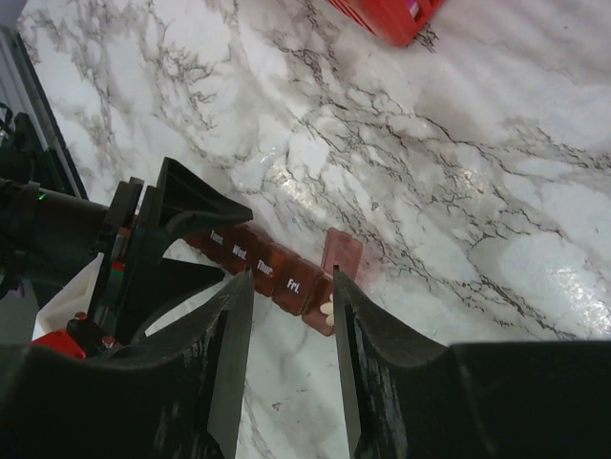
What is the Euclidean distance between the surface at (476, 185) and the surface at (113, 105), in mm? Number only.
417

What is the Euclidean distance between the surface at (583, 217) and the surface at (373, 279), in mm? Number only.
135

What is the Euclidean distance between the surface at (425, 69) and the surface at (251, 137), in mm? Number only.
157

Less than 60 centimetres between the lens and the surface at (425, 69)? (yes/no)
yes

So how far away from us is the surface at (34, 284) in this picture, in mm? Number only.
498

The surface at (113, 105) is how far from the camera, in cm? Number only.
45

